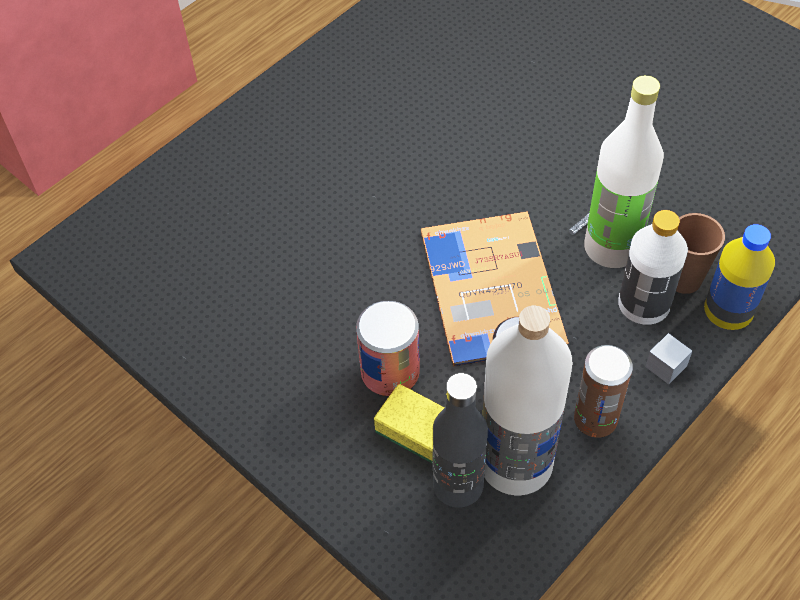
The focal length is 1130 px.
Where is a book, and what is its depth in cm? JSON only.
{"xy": [486, 280], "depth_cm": 149.4}
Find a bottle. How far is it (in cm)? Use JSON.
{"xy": [653, 270], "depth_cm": 136.4}
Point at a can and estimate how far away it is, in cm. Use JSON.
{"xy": [602, 390], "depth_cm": 127.3}
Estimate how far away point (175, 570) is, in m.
1.98
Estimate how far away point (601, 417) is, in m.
1.32
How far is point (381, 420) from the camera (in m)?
1.35
